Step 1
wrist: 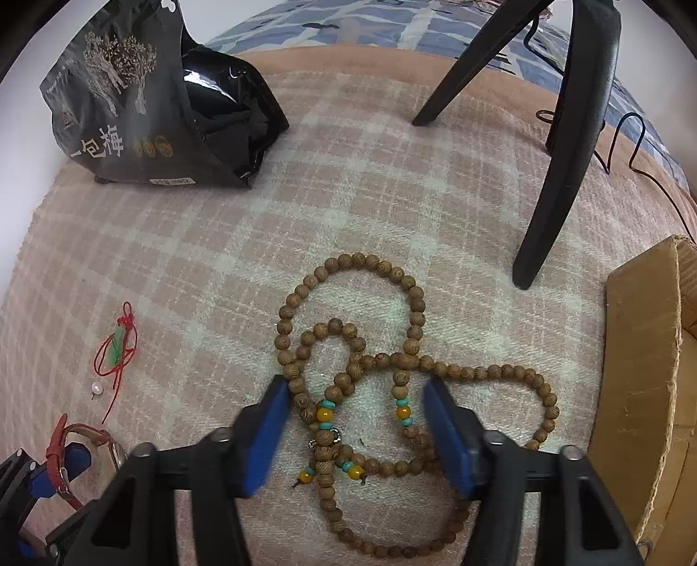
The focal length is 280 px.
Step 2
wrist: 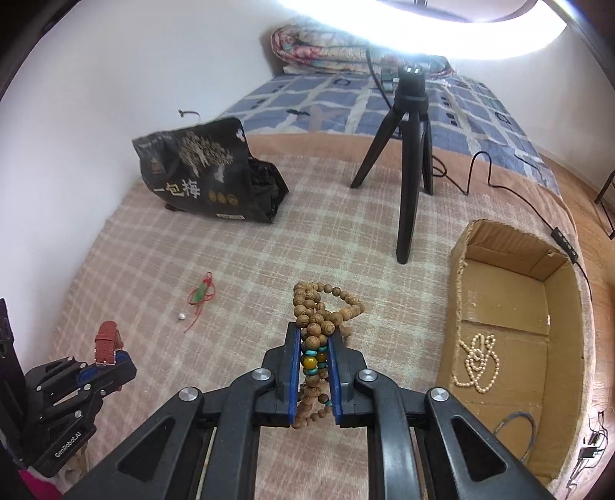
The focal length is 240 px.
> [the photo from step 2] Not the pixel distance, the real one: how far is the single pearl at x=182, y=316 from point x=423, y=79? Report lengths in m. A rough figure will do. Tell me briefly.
Best guess: 0.35 m.
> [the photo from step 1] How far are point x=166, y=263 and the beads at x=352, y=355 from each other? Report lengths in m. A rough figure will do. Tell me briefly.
approx 0.12 m
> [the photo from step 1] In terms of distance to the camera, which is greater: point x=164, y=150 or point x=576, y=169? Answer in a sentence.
That's point x=164, y=150.
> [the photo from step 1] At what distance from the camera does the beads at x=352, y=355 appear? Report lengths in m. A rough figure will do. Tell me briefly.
Looks like 0.12 m.
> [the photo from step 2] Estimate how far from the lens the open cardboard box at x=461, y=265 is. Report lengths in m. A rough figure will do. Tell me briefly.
0.17 m.
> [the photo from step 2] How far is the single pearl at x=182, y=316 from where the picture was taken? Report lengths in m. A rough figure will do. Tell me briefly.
Maybe 0.25 m.
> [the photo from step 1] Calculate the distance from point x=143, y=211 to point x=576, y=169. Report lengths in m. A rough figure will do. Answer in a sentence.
It's about 0.26 m.
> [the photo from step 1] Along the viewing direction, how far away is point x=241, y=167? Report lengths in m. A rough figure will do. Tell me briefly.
Close to 0.15 m.
